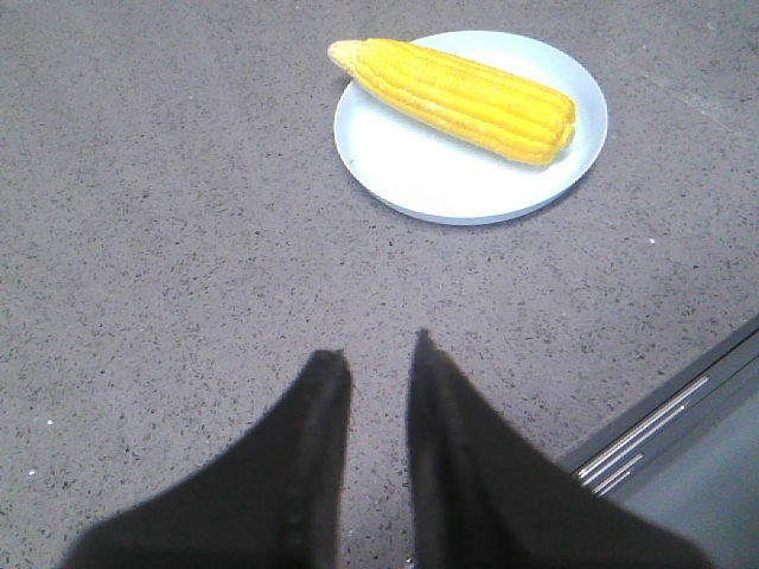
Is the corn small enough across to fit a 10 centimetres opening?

yes

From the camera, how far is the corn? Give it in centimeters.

36.5 centimetres

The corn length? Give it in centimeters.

18.4 centimetres

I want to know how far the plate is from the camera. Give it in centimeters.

38.9 centimetres

